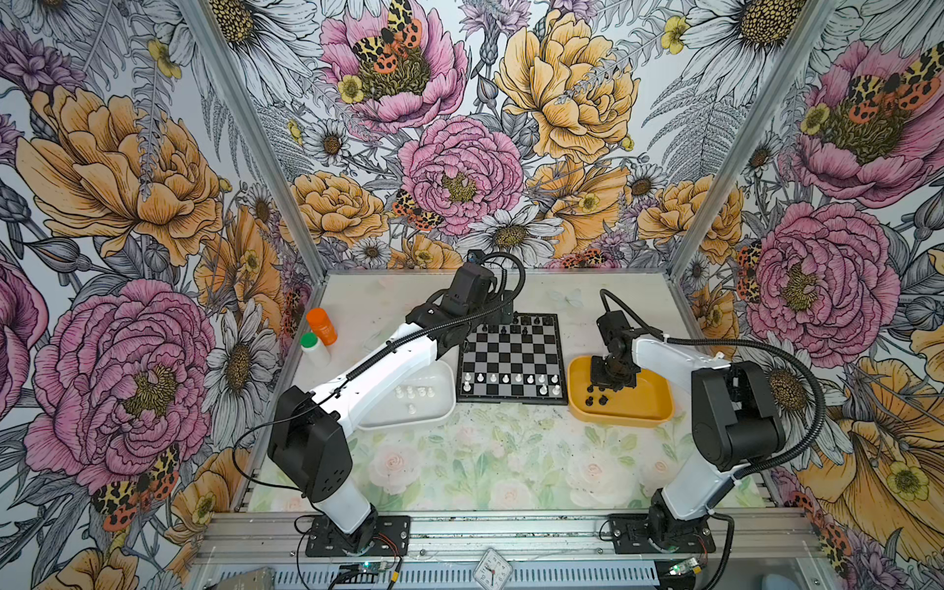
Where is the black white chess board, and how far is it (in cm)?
(519, 361), 100.3 cm
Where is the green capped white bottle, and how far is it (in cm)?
(317, 352), 95.1 cm
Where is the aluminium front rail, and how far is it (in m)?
(796, 535), 0.771 m
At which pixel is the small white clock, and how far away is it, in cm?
(492, 566), 70.0 cm
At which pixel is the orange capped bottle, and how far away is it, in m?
(319, 319), 0.993 m
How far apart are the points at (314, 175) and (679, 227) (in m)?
1.087
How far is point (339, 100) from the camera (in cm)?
87.8
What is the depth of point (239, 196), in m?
0.877
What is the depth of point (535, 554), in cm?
73.6
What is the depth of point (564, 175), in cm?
103.2
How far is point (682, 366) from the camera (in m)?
0.578
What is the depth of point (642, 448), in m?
0.869
